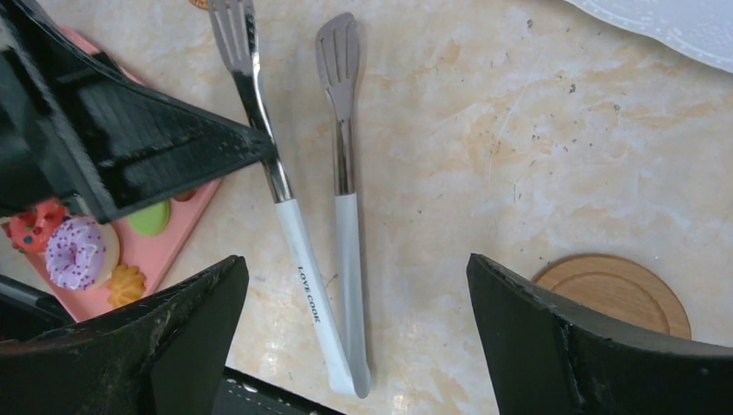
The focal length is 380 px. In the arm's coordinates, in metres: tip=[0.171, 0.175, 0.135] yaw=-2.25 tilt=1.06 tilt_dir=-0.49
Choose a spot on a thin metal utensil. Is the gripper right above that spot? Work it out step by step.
Thin metal utensil: at (337, 38)
Where the gripper would land: (417, 266)
Gap right in the picture ≈ -0.061 m
Gap up in the picture ≈ 0.187 m
Picture right, in the arm's axes = (cos(yaw), sin(yaw)) = (cos(-2.25), sin(-2.25)) = (-0.628, -0.778)
Picture up, in the arm's axes = (-sin(yaw), cos(yaw)) = (0.778, -0.628)
Move = gap right · picture right + gap up · picture up = -0.061 · (-0.628, -0.778) + 0.187 · (0.778, -0.628) = (0.184, -0.070) m
Target = tip + move = (0.171, 0.175) + (0.184, -0.070) = (0.355, 0.105) m
Distance to move = √(0.184² + (-0.070)²) = 0.197 m
Lined up (within 0.02 m)? 0.197 ≥ 0.02, so no
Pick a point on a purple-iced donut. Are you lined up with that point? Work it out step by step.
Purple-iced donut: at (82, 246)
Where the gripper would land: (417, 266)
Gap right in the picture ≈ -0.293 m
Gap up in the picture ≈ 0.016 m
Picture right, in the arm's axes = (cos(yaw), sin(yaw)) = (cos(-2.25), sin(-2.25)) = (-0.628, -0.778)
Picture up, in the arm's axes = (-sin(yaw), cos(yaw)) = (0.778, -0.628)
Move = gap right · picture right + gap up · picture up = -0.293 · (-0.628, -0.778) + 0.016 · (0.778, -0.628) = (0.196, 0.218) m
Target = tip + move = (0.171, 0.175) + (0.196, 0.218) = (0.367, 0.393) m
Distance to move = √(0.196² + 0.218²) = 0.293 m
Lined up (within 0.02 m)? 0.293 ≥ 0.02, so no
